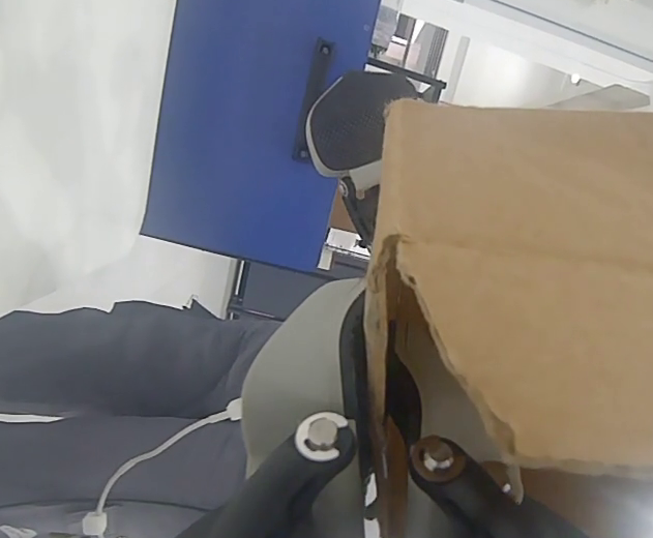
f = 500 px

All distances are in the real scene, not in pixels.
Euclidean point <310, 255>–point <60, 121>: 349 millimetres
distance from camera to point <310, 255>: 662 millimetres
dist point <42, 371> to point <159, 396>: 202 millimetres
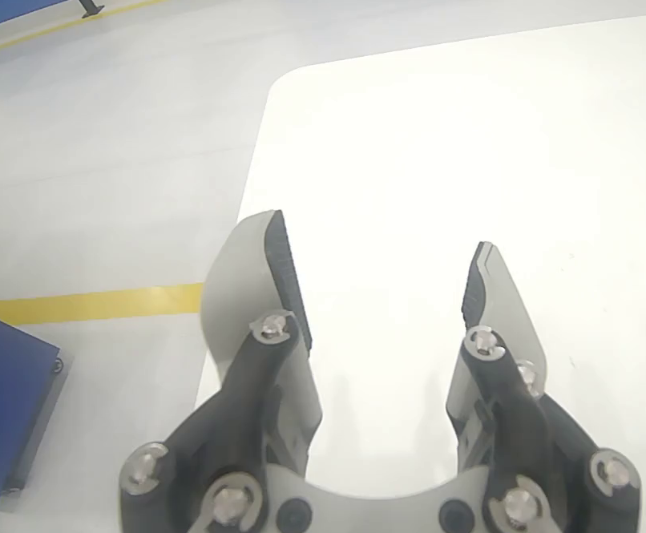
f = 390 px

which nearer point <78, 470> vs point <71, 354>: point <78, 470>
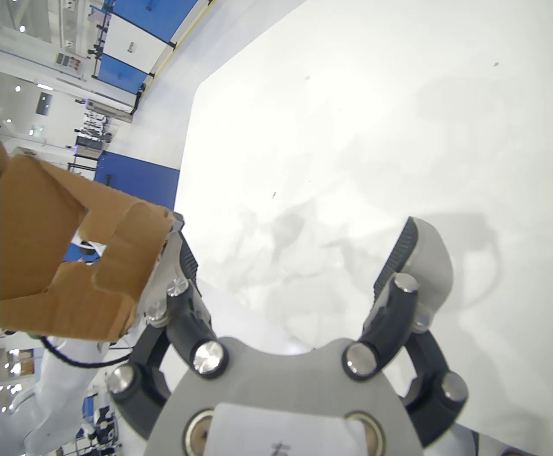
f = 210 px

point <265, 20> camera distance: 1748 millimetres
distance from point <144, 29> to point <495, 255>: 5337 millimetres
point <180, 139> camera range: 2768 millimetres
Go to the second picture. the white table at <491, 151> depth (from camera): 365 millimetres
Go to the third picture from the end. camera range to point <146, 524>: 692 millimetres
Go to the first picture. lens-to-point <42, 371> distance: 861 millimetres
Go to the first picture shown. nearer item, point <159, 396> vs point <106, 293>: point <159, 396>
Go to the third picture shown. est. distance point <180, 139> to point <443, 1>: 3102 millimetres
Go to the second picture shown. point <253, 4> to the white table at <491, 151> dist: 2636 millimetres
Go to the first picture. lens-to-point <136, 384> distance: 846 millimetres
